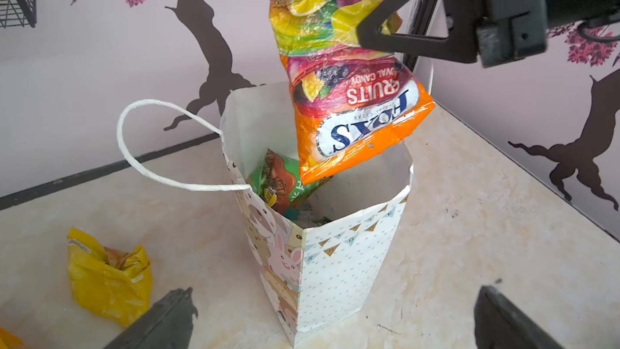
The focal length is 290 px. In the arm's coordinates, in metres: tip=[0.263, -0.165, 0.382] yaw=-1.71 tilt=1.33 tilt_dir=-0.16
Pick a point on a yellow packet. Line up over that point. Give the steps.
Yellow packet: pixel (109, 282)
Where the gripper would land: below the picture
Error right in the picture ≈ -0.241 m
Error up in the picture ≈ 0.133 m
Picture right, in the arm's axes = (cos(yaw), sin(yaw)) = (cos(-1.71), sin(-1.71)) = (-0.139, -0.990)
Picture up, in the arm's axes = (-sin(yaw), cos(yaw)) = (0.990, -0.139)
Move = error right × picture right + error up × picture up = -0.241 × (-0.139, -0.990) + 0.133 × (0.990, -0.139) = (0.165, 0.220) m
Goal = tip + move = (0.263, -0.165) + (0.165, 0.220) = (0.428, 0.055) m
Distance to move = √(0.165² + 0.220²) = 0.275 m
Lined up before the move (within 0.02 m)? 0.275 ≥ 0.02, so no
